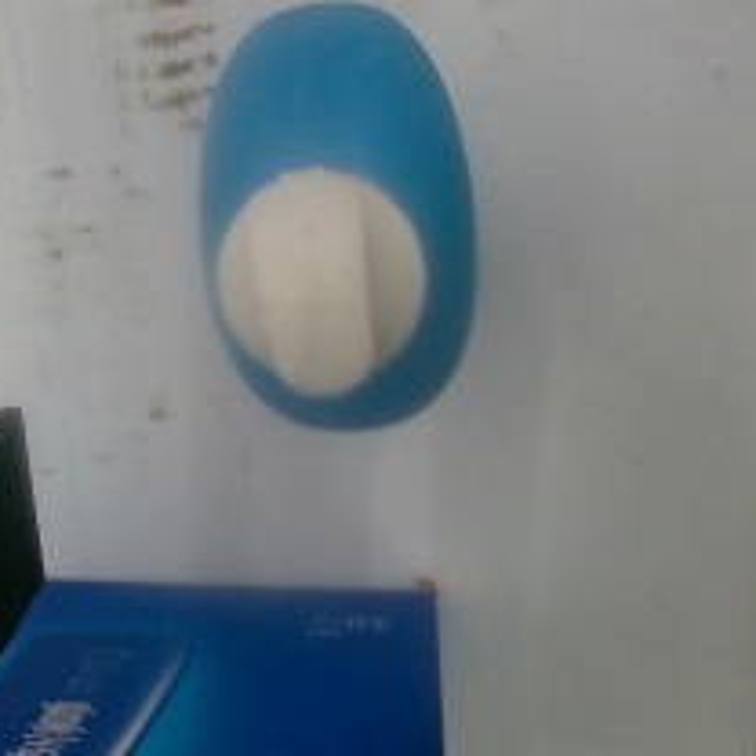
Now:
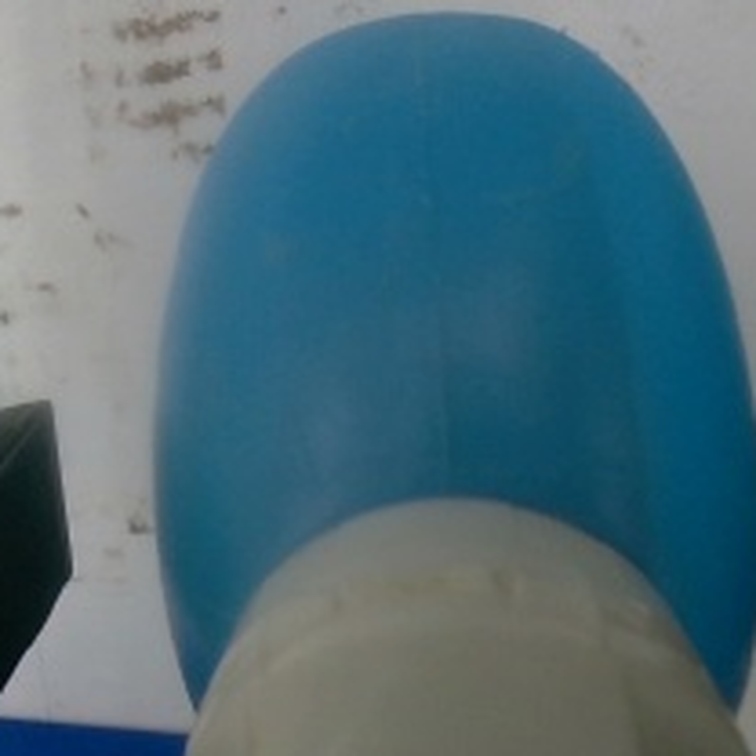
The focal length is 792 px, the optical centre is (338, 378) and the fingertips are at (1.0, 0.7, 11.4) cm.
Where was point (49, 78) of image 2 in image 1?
[92, 75]
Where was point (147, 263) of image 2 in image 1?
[164, 209]
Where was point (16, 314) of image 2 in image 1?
[65, 251]
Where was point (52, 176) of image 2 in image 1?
[93, 146]
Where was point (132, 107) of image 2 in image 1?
[152, 94]
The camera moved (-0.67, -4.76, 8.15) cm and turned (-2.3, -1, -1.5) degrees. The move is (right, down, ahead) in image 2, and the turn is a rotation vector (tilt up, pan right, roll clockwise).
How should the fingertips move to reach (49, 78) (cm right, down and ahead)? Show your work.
Same point in image 1: (92, 75)
Lens distortion: small
Without the rotation = (92, 75) rotated by (2.3, 1, 1.5) degrees = (112, 33)
Disparity in x = 112 - 49 = 63 px
Pixels from centre = 112 - 338 = -226 px
Depth = (focal length * move right - pixels from centre * move ahead) / disparity = (792 * (-0.67) - (-226) * 8.15) / 63 = (-530.64 - (-1841.9)) / 63 = 1311.26 / 63 = 20.8 cm
Right of the camera ~ -7.7 cm
Down from the camera ~ -8.0 cm
Offset = (right, down, depth) - fingertips = (-7.7, -8.0, 20.8) - (1.0, 0.7, 11.4) = (-8.7, -8.7, 9.4) cm
Between the fingers? no
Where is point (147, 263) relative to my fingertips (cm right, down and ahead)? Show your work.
Same point in image 1: (164, 209)
Lens distortion: small
Without the rotation = (164, 209) rotated by (2.3, 1, 1.5) degrees = (182, 172)
Disparity in y = 172 - 263 = -91 px
Pixels from centre = 172 - 378 = -206 px
Depth = (focal length * move down - pixels from centre * move ahead) / disparity = (792 * (-4.76) - (-206) * 8.15) / (-91) = (-3769.92 - (-1678.9)) / (-91) = -2091.02 / (-91) = 23.0 cm
Right of the camera = (x - centre x) * depth / focal length = (147 - 338) * 23.0 / 792 = -5.5 cm
Down from the camera = (y - centre y) * depth / focal length = (263 - 378) * 23.0 / 792 = -3.3 cm
Offset = (right, down, depth) - fingertips = (-5.5, -3.3, 23.0) - (1.0, 0.7, 11.4) = (-6.5, -4.0, 11.6) cm
Between the fingers? no
